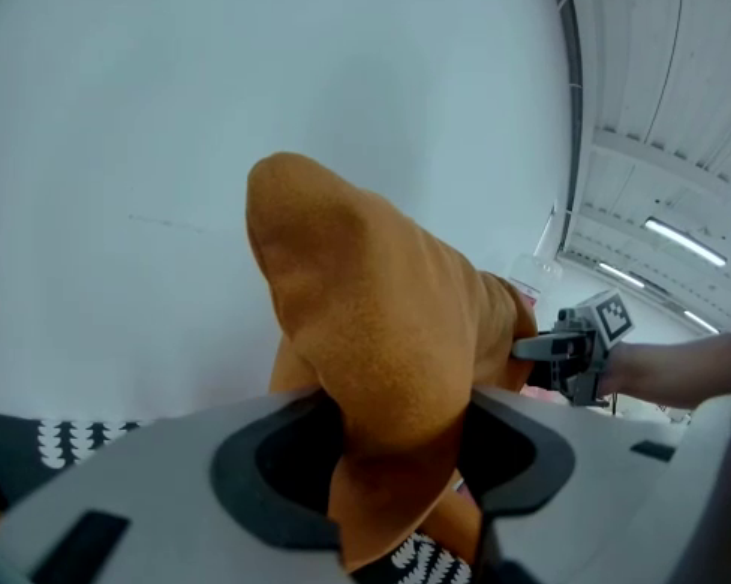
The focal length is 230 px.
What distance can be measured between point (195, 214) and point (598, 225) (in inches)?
178.57

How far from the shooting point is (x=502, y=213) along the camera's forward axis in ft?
2.878

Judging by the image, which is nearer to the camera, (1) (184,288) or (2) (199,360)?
(1) (184,288)

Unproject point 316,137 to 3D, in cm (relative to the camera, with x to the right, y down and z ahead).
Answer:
(-7.6, -22.4, 28.6)

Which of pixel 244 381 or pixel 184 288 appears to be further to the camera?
pixel 244 381

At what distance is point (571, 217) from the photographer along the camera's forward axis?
2744mm

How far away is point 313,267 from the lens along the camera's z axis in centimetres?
9.3

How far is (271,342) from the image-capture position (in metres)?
0.408

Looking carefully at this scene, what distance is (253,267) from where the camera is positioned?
327 millimetres

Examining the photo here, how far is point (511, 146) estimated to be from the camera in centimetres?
66.4

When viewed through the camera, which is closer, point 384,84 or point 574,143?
point 384,84

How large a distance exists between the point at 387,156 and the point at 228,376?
1.631ft

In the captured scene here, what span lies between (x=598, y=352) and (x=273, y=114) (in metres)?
0.511

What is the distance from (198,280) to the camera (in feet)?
0.921

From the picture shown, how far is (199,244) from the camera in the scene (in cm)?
26.3

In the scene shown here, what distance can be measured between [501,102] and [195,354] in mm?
1003

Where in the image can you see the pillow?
[370, 330]

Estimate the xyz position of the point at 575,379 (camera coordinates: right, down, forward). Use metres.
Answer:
(0.274, 0.124, 0.219)
